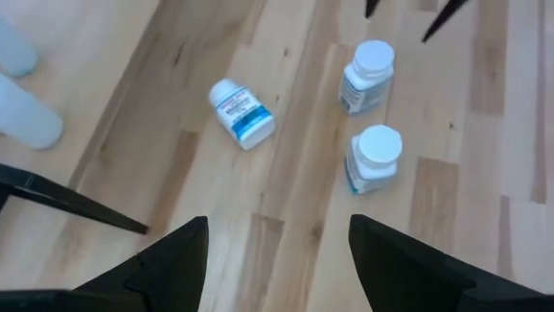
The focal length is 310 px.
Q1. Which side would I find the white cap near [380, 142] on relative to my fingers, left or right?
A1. right

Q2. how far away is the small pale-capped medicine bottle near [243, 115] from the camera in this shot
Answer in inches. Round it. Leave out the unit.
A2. 14

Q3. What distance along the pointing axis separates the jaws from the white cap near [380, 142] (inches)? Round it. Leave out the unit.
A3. 7

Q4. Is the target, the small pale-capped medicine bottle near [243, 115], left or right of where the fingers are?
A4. left

